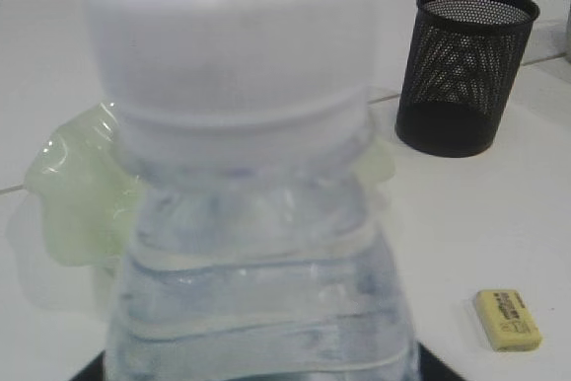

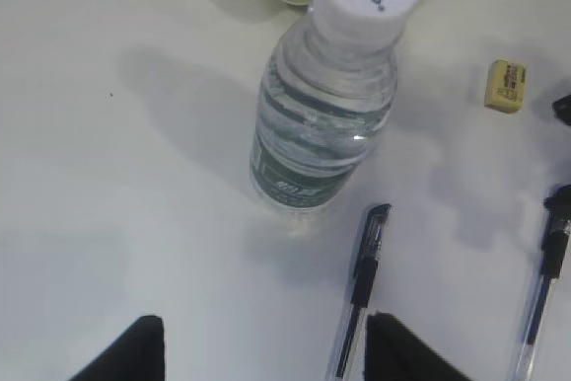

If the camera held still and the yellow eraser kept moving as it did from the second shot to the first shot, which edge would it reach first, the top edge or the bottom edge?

The bottom edge

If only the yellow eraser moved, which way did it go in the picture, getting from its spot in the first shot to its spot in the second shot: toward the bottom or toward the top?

Toward the top

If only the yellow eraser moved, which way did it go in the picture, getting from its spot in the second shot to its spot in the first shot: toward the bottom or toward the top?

Toward the bottom

